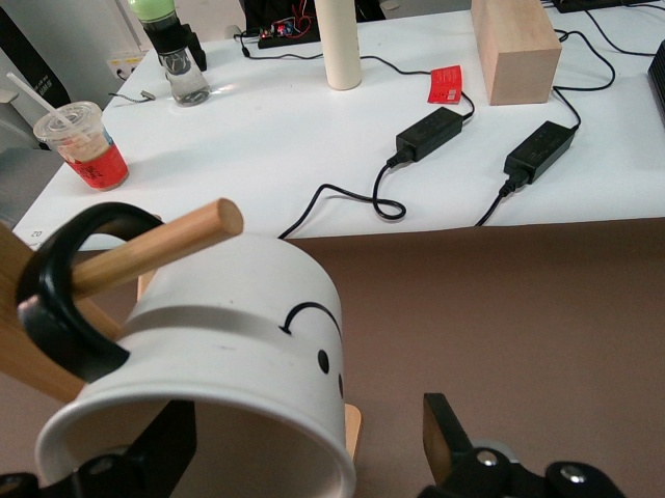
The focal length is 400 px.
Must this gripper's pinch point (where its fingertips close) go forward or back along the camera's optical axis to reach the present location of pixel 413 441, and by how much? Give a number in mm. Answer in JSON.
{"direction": "forward", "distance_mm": 200}

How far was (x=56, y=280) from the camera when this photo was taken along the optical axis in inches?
4.25

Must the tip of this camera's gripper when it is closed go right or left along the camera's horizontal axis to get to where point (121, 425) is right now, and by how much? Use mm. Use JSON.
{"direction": "left", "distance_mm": 64}

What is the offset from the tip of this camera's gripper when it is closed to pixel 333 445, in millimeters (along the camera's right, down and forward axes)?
(10, -7, -49)

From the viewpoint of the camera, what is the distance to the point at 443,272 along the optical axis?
1.556 ft

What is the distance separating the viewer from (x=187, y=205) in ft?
2.037

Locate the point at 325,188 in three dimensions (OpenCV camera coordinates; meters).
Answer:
(-0.015, -0.096, 0.594)

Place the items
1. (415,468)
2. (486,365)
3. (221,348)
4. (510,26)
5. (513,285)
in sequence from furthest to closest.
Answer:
(510,26)
(513,285)
(486,365)
(415,468)
(221,348)

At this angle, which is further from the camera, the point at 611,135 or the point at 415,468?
the point at 611,135

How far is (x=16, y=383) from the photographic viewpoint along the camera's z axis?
460 mm

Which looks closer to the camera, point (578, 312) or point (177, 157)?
point (578, 312)

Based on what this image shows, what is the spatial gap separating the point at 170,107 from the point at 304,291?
2.645 ft

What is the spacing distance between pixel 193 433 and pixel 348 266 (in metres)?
0.358

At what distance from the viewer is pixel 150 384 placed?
0.340 ft

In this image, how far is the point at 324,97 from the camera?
76.7cm

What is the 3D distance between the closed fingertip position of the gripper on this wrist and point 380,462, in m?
0.234

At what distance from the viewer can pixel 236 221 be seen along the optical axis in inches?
3.78

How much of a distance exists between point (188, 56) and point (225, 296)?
0.794 metres

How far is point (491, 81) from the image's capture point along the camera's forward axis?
664mm

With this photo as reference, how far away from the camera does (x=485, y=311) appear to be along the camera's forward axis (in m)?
0.435

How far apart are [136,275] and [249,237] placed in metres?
0.057

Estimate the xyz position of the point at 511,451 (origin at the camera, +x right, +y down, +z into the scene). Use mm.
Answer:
(152, 172, 346)

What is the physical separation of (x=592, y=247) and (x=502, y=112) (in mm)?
303

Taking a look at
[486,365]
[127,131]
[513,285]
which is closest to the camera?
[486,365]

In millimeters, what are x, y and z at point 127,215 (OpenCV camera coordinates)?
(-69, -13, 133)

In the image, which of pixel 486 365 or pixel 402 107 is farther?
pixel 402 107

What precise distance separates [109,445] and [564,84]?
818 mm
